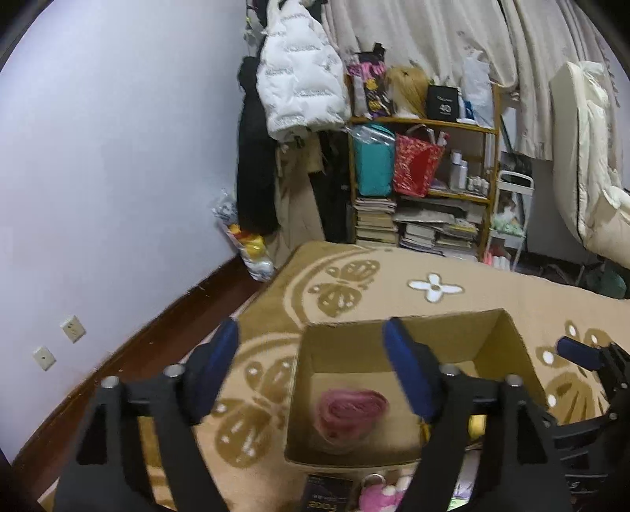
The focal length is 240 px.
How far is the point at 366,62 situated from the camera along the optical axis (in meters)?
0.758

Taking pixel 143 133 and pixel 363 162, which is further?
pixel 363 162

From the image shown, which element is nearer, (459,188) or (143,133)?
(143,133)

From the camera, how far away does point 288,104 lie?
2.271 feet

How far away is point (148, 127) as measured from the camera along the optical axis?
2.340 ft

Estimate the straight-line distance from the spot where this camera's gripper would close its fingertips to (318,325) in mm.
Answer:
118

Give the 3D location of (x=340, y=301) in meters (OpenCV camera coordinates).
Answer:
(0.053, 0.083, 0.453)

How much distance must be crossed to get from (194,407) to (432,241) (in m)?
1.231

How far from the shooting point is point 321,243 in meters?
0.717

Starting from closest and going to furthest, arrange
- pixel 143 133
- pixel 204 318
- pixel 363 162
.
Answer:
pixel 143 133 < pixel 363 162 < pixel 204 318

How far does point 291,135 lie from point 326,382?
3.022 ft

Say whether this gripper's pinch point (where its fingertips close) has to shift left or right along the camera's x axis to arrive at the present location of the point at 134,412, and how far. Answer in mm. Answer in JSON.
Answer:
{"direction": "left", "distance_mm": 62}

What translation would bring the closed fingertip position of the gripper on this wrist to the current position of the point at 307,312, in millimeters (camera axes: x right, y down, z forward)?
(-8, 66, 304)

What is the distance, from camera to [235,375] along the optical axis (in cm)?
32.4

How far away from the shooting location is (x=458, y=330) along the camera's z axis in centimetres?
23.8

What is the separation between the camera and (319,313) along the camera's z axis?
0.432 m

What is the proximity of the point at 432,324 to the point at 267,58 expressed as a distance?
0.937m

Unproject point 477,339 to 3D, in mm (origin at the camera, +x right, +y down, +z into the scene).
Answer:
(214, 105, 247)

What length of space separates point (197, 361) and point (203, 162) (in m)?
1.148

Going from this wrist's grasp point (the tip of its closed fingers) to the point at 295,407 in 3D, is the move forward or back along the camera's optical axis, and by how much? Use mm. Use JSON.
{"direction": "forward", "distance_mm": 52}

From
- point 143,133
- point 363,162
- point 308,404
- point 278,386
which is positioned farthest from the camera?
point 363,162

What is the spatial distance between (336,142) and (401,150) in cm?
38.0

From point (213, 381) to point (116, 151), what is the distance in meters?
1.000

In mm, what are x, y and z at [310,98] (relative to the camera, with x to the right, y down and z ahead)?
(-4, -545, 704)

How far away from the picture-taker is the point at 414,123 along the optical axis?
0.881 meters

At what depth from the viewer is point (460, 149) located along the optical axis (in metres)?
0.980

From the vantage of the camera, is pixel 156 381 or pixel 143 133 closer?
pixel 156 381
